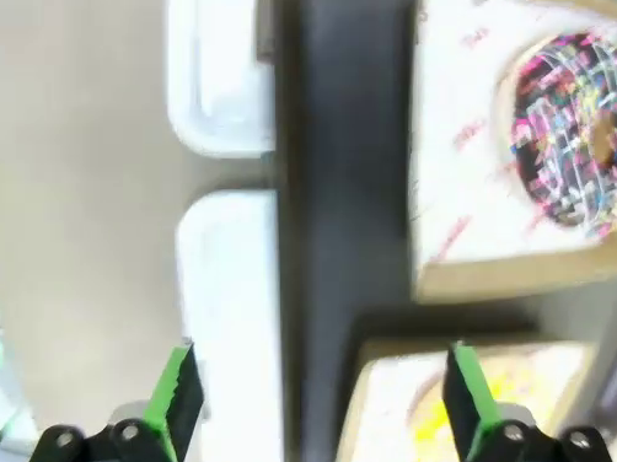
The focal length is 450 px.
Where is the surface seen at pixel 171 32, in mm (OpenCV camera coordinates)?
(-112, -163, 329)

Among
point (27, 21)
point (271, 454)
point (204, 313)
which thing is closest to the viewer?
point (27, 21)

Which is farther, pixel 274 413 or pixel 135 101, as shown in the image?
pixel 274 413

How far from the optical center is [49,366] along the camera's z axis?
0.460 meters

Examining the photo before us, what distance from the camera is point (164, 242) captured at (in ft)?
1.381

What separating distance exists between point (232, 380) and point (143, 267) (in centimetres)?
16.8

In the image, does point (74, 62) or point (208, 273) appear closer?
point (74, 62)

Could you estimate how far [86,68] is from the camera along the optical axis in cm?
34.9

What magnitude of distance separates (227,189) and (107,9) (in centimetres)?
20.3

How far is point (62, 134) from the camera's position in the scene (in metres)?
0.368

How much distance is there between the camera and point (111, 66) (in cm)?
35.2

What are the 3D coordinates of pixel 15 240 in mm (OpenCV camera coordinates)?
(-307, 9, 398)

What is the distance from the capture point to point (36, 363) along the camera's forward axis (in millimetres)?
457

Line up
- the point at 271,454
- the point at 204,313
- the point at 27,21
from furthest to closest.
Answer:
the point at 271,454 → the point at 204,313 → the point at 27,21

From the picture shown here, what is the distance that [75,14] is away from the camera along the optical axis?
1.078 feet

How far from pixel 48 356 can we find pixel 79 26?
0.370 m

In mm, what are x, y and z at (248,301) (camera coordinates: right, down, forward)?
(-61, 73, 453)

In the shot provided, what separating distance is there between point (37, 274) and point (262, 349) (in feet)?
0.857

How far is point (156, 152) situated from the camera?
388 mm

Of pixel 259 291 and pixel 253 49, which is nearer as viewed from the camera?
pixel 253 49

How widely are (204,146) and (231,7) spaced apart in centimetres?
12.2

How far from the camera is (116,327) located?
0.450 meters

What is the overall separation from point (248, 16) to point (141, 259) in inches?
9.98
